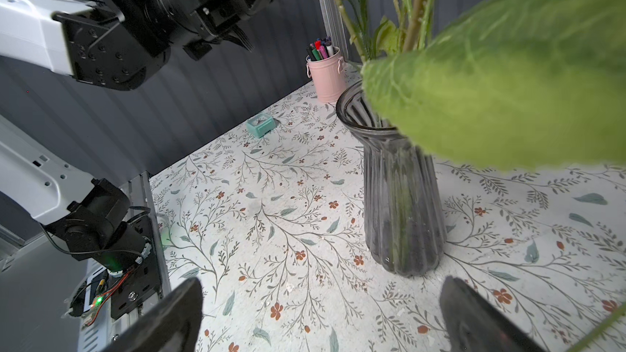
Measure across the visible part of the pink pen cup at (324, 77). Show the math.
True span ~ 9.1 cm
Endpoints: (313, 82), (344, 70)
Apparent span = sqrt((344 - 313)**2 + (82 - 70)**2) = 33 px
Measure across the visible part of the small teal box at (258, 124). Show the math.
True span ~ 7.0 cm
Endpoints: (249, 131), (271, 117)
Apparent span = sqrt((271 - 249)**2 + (131 - 117)**2) = 26 px
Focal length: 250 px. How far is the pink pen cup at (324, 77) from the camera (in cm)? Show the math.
Distance = focal length * true span / apparent span = 250 * 9.1 / 33 = 68.9 cm
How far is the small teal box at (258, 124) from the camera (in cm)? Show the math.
Distance = focal length * true span / apparent span = 250 * 7.0 / 26 = 67.3 cm
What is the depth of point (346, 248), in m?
0.359
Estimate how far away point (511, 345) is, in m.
0.065
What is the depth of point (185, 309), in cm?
7.7
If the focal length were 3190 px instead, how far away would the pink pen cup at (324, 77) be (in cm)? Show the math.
Distance = focal length * true span / apparent span = 3190 * 9.1 / 33 = 879.7 cm
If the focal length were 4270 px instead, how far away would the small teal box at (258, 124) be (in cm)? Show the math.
Distance = focal length * true span / apparent span = 4270 * 7.0 / 26 = 1149.6 cm
